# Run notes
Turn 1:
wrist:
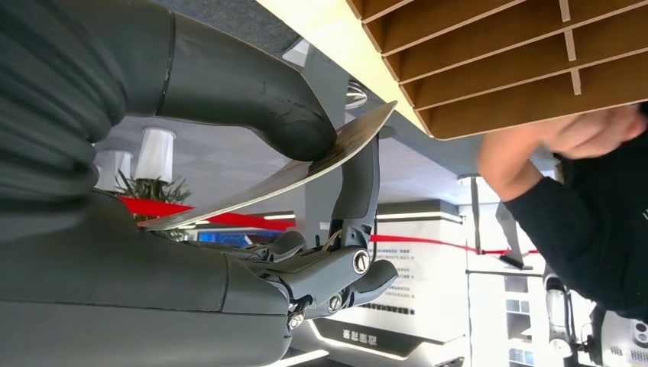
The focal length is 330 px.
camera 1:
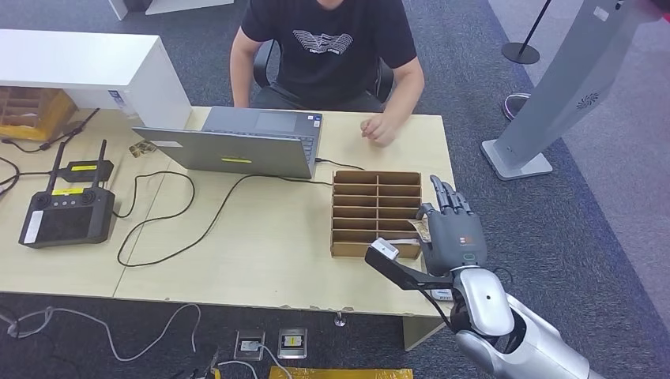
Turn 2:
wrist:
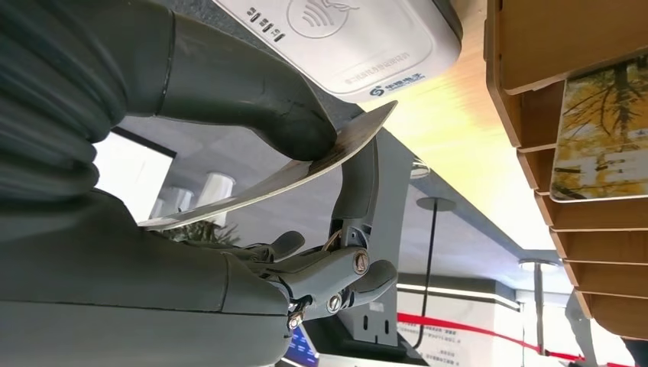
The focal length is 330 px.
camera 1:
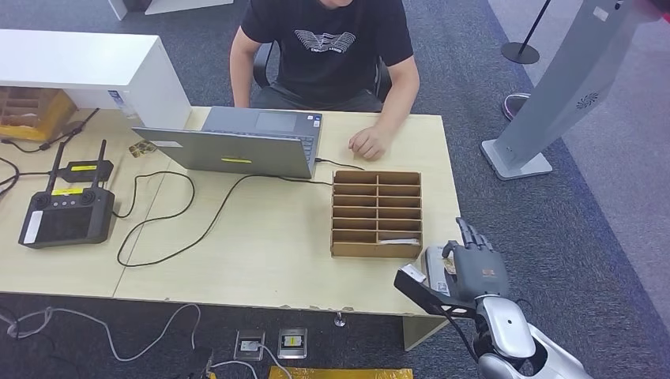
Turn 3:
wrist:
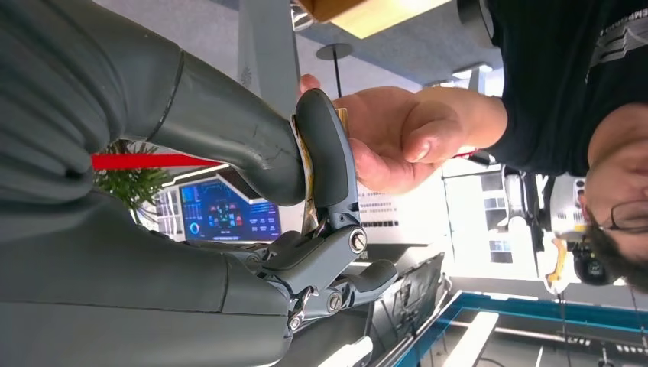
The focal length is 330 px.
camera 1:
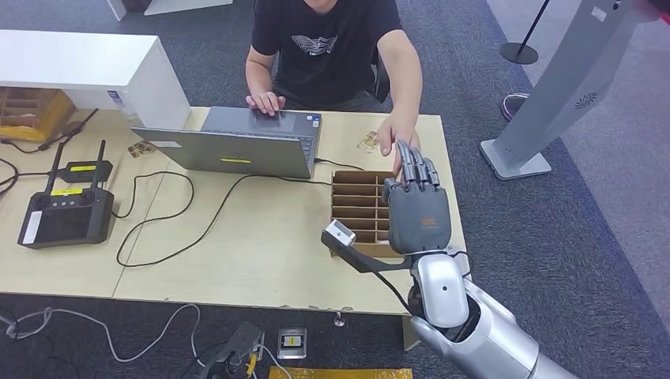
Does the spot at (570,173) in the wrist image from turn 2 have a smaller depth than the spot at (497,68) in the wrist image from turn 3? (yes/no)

yes

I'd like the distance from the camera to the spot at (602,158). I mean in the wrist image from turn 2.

0.09 metres

